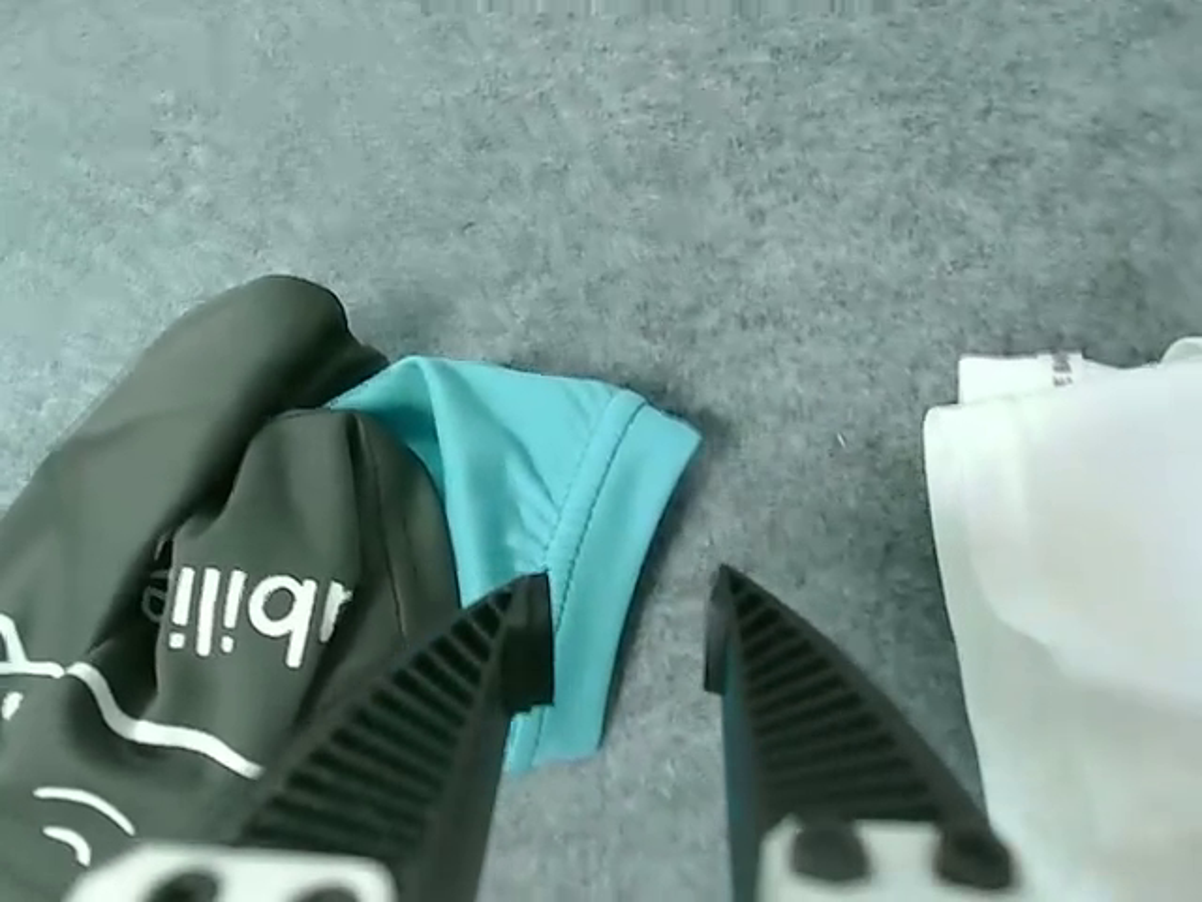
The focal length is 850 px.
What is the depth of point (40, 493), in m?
0.223
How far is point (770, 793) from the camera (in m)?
0.085
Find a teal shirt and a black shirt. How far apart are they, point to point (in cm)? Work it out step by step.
Teal shirt: pixel (547, 489), depth ≈ 22.0 cm
Black shirt: pixel (190, 545), depth ≈ 19.1 cm
Gap across the image ≈ 7.9 cm
Depth gap = 22.0 − 19.1 = 2.9 cm
Straight-line distance = √(gap across the image² + depth gap²) = √(7.9² + 2.9²) = 8.4 cm
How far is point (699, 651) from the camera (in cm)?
23.1
